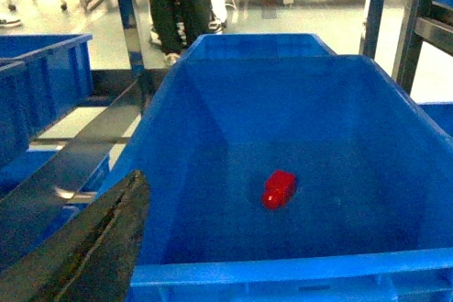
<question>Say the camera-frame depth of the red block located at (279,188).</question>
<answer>Approx. 20.9 inches</answer>
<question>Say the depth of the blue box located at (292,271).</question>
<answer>Approx. 9.0 inches</answer>
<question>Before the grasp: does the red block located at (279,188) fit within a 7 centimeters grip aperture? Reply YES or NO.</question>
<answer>YES</answer>
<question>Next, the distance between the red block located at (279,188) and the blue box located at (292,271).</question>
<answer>Approx. 11.9 inches</answer>
